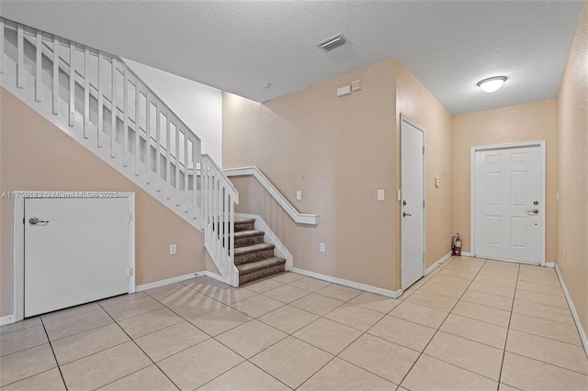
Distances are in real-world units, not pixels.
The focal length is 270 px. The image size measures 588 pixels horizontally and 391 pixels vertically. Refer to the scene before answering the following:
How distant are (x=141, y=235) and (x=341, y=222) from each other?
248 cm

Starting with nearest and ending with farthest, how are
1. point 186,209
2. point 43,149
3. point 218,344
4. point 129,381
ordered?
point 129,381 → point 218,344 → point 43,149 → point 186,209

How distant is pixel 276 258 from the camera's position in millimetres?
4160

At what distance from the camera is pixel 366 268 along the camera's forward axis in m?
3.32

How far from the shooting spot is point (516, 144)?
180 inches

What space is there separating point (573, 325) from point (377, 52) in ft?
10.4

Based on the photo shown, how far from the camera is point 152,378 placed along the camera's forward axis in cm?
173

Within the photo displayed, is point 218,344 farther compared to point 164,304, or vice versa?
point 164,304

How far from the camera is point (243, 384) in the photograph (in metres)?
1.68

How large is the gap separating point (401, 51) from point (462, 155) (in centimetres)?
312

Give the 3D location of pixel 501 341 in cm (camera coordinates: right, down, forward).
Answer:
(165, 117, 216)

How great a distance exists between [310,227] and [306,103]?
180 centimetres

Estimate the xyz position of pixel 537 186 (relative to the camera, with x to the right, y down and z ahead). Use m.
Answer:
(3.99, -0.14, 4.45)

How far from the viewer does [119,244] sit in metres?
3.10

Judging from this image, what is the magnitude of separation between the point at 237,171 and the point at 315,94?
6.54 feet

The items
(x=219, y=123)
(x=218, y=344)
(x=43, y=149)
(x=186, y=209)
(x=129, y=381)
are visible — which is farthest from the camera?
(x=219, y=123)

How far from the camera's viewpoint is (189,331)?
2318 millimetres

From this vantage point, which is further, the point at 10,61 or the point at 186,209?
the point at 186,209

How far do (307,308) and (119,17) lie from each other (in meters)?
3.19

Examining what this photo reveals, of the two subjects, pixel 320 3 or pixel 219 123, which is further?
pixel 219 123

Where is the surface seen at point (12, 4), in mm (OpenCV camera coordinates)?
(-2259, -1537, 2174)

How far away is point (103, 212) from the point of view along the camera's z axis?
299cm

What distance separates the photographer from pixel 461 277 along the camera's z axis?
3.79 m
